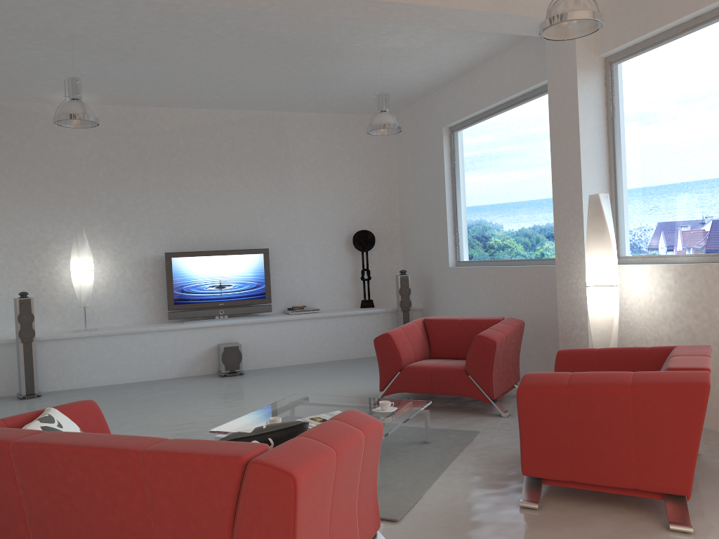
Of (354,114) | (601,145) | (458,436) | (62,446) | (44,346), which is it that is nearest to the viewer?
(62,446)

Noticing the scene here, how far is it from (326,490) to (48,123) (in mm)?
7232

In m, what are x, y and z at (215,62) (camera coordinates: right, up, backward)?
(-1.51, 2.18, -6.53)

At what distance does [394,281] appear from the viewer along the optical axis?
30.9 feet

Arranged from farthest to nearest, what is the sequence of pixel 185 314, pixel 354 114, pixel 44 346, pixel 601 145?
pixel 354 114, pixel 185 314, pixel 44 346, pixel 601 145

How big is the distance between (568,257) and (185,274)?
487 cm

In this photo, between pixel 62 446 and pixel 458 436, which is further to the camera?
pixel 458 436

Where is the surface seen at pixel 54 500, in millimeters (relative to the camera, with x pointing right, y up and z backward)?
(-1137, -862, -2321)

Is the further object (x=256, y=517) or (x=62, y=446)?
(x=62, y=446)

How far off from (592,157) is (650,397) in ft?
9.54

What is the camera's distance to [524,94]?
652 centimetres

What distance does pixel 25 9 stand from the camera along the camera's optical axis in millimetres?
5013

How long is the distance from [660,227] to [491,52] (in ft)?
9.19

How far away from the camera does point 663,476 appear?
304cm

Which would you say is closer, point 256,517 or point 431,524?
point 256,517

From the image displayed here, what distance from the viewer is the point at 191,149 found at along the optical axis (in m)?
8.39

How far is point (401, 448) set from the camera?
4.38 meters

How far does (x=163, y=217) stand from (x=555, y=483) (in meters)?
6.41

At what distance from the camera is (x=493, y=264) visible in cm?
726

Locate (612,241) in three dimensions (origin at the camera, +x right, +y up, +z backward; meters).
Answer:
(1.98, 0.22, -4.86)

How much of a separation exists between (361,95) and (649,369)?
18.0 ft

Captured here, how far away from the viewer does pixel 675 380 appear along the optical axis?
2.99m

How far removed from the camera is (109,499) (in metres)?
2.23
